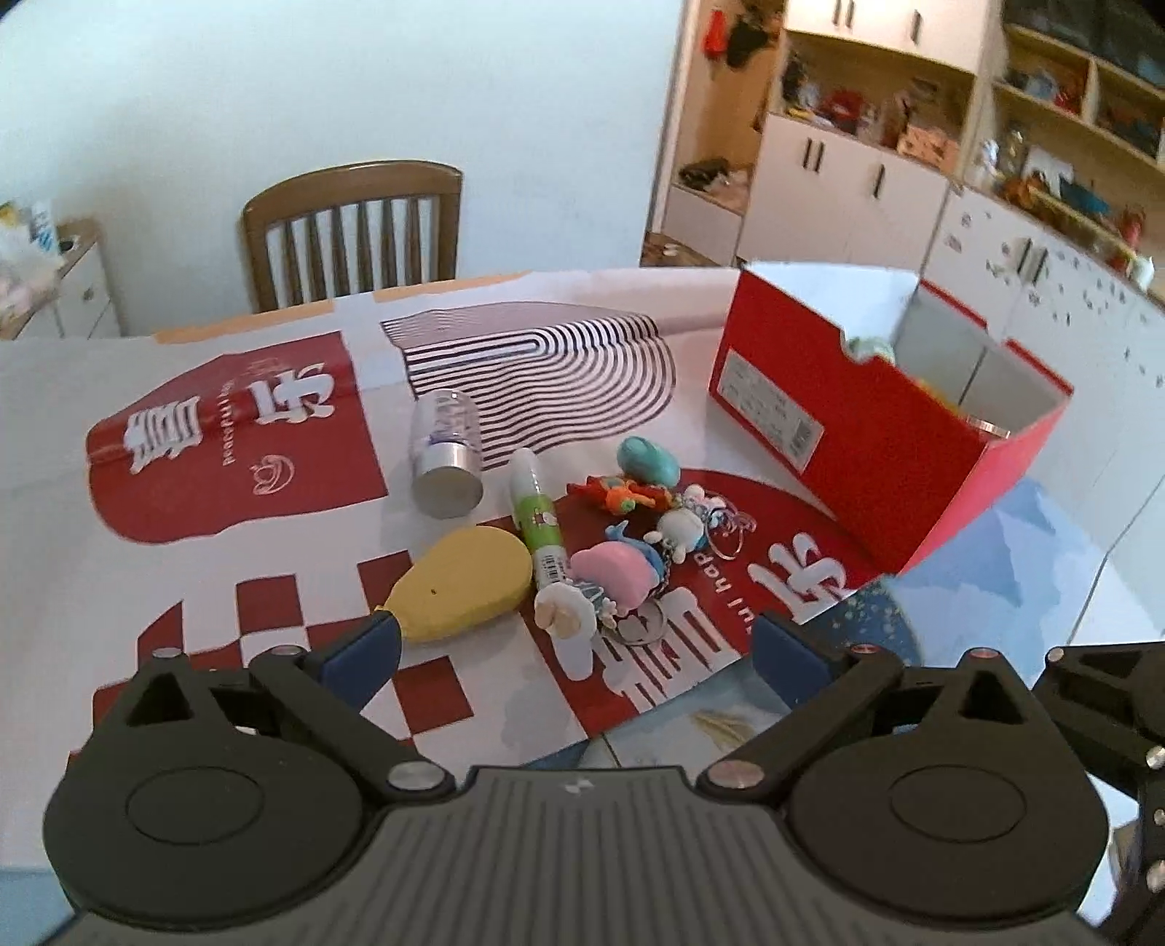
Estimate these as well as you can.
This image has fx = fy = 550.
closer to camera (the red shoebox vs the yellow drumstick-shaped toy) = The yellow drumstick-shaped toy
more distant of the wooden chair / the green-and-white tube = The wooden chair
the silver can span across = 3.8 cm
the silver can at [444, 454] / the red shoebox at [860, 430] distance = 24.3 cm
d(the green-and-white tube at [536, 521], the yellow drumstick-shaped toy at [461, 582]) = 5.4 cm
